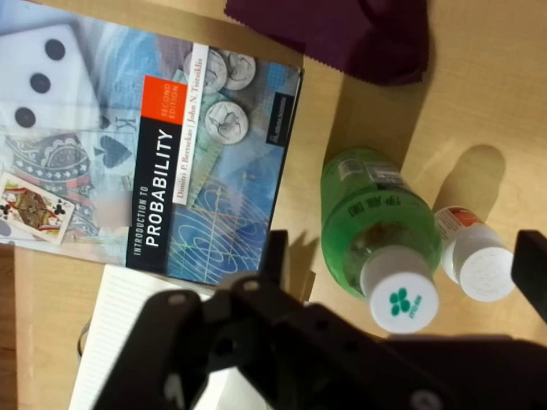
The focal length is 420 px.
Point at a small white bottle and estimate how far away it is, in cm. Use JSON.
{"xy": [476, 255], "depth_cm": 29.5}
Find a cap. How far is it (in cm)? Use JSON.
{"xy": [397, 285], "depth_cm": 17.1}
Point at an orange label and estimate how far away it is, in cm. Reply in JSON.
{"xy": [164, 93], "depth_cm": 31.5}
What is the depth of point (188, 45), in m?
0.306
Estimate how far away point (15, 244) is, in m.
0.346
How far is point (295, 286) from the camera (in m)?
0.398
